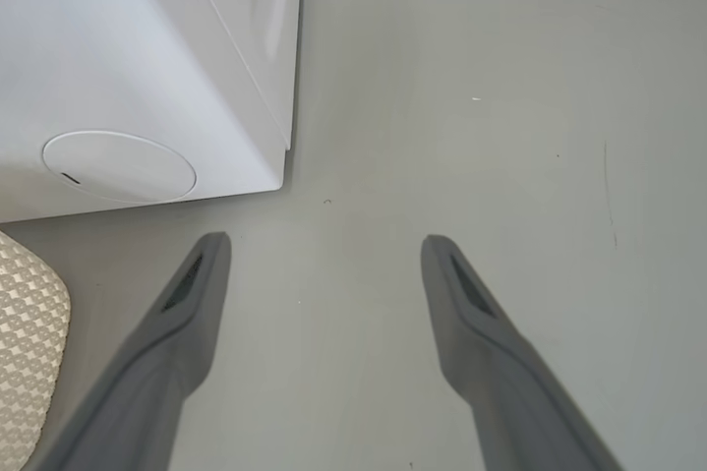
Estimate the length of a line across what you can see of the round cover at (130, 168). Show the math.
True size ≈ 10.3 cm
Opposite edges: (42, 149), (194, 183)
Size in pixels = √((194 − 42)² + (183 − 149)²) = 156 px
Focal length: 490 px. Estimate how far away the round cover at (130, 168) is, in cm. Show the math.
Distance from the camera = focal length × true size / size in pixels = 490 × 10.3 / 156 = 32.4 cm
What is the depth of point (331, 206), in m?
0.368
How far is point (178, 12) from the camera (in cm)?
23.2
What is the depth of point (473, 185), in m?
0.344
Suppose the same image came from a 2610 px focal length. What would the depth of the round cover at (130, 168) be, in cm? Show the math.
Distance from the camera = focal length × true size / size in pixels = 2610 × 10.3 / 156 = 172.3 cm
